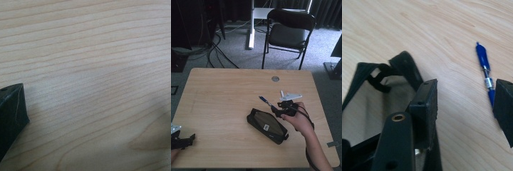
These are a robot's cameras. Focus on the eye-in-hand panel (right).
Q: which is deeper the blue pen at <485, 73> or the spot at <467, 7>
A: The spot at <467, 7>
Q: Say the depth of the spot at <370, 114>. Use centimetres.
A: 22.5cm
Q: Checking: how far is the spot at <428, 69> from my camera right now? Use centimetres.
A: 24.9cm
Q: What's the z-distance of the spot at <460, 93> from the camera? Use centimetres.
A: 22.0cm
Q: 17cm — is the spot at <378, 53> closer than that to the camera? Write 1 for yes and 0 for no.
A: 0
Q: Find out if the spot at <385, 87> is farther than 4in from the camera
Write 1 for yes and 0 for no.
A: 1
